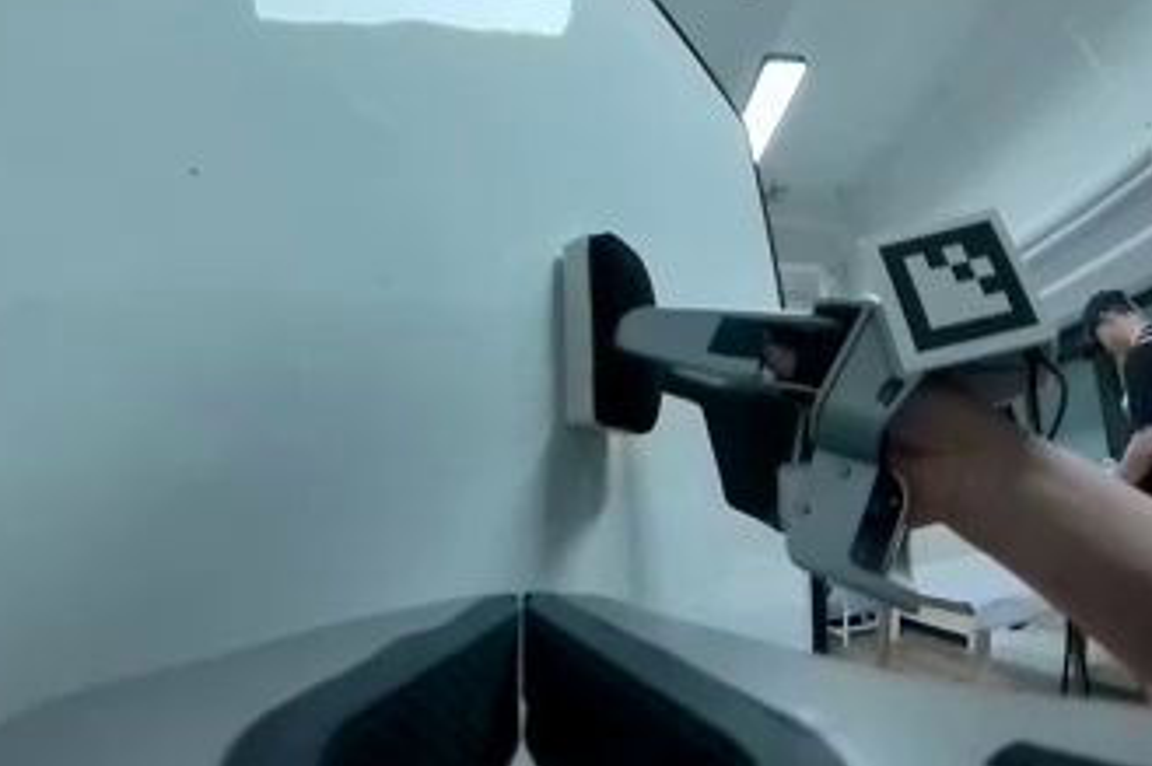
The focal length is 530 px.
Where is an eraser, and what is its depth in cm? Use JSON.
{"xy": [604, 334], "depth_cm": 28.4}
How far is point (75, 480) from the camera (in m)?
0.117
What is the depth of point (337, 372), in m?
0.187
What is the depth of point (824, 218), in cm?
383.3
